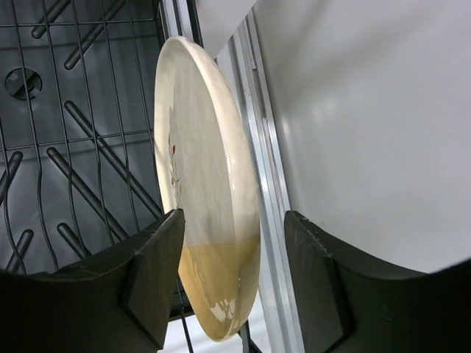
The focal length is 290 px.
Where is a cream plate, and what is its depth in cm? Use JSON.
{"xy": [185, 93], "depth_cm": 19.9}
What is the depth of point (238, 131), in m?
0.129
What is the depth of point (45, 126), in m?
0.298
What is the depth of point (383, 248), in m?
0.291
